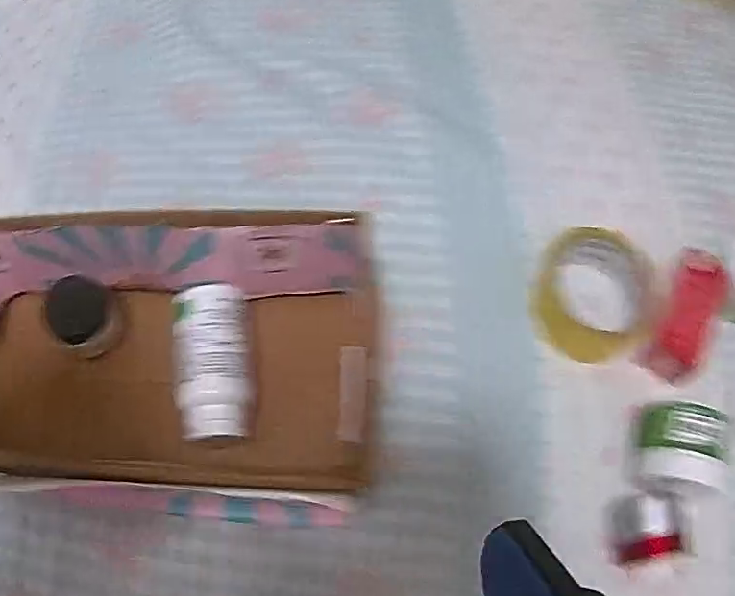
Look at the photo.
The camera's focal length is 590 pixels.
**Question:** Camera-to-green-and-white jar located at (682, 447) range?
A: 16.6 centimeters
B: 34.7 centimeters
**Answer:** B

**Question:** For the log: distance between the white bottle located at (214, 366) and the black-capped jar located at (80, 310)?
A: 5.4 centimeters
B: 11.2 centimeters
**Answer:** B

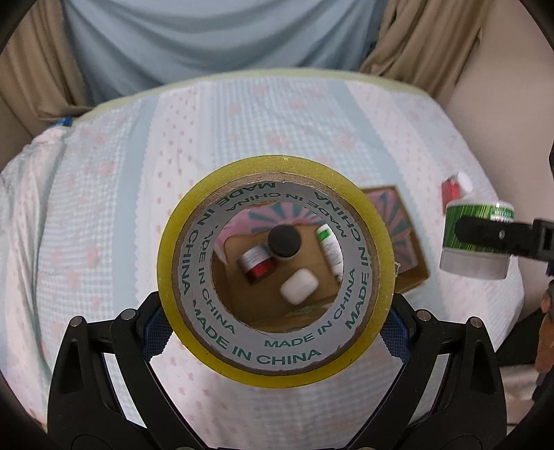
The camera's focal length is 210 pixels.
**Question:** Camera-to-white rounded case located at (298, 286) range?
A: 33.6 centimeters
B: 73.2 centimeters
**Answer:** A

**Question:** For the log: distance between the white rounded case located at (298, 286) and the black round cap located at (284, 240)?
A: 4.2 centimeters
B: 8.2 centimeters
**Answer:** B

